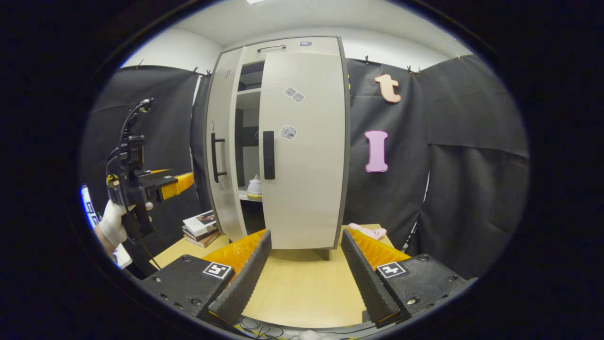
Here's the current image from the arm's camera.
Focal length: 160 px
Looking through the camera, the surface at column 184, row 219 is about 36.7 in away.
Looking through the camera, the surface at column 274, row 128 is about 16.3 in away.
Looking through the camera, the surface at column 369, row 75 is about 33.5 in away.
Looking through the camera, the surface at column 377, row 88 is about 34.1 in away.
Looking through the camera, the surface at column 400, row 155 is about 36.2 in away.
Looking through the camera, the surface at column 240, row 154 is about 29.7 in away.
